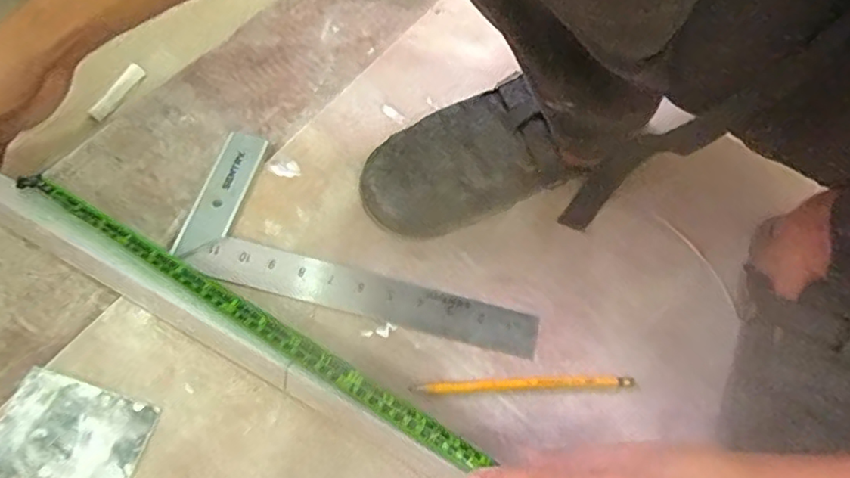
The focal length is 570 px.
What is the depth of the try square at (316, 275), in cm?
48.1
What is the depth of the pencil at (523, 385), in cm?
44.0
